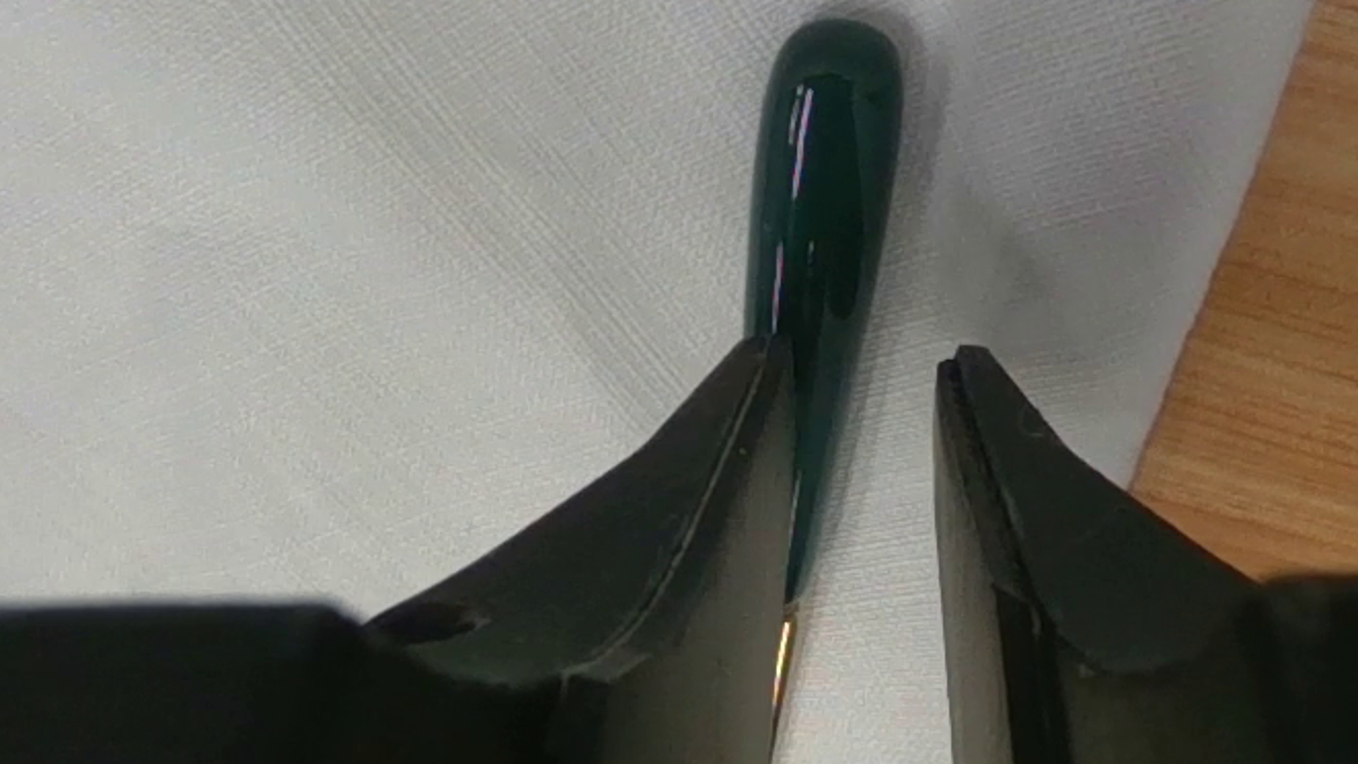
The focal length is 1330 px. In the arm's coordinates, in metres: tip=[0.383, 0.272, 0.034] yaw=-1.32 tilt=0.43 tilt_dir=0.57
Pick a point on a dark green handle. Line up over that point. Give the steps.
Dark green handle: pixel (820, 163)
Spot straight below the gripper: (864, 341)
Offset right in the image ≈ -0.004 m
Offset up in the image ≈ 0.023 m
Image right, in the arm's axes = (cos(yaw), sin(yaw)) = (cos(-1.32), sin(-1.32)) = (0.248, -0.969)
Image up, in the arm's axes = (-sin(yaw), cos(yaw)) = (0.969, 0.248)
Move = offset right × image right + offset up × image up = -0.004 × (0.248, -0.969) + 0.023 × (0.969, 0.248) = (0.021, 0.010) m
Goal = tip + move = (0.383, 0.272) + (0.021, 0.010) = (0.404, 0.282) m
Length of the move = √(0.021² + 0.010²) = 0.023 m
Lined up before the move (within 0.02 m)? 0.023 ≥ 0.02, so no
